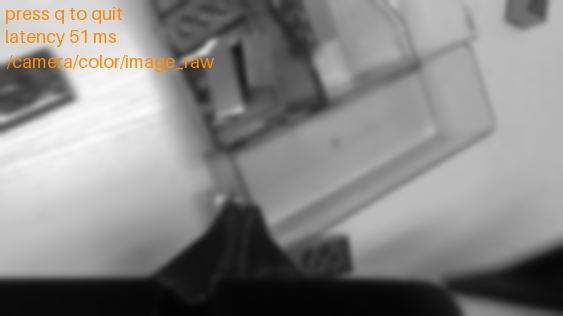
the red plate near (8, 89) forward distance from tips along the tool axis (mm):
104
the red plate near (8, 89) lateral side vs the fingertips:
left
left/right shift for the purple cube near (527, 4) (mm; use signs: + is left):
-280
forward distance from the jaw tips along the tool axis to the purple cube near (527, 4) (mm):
303
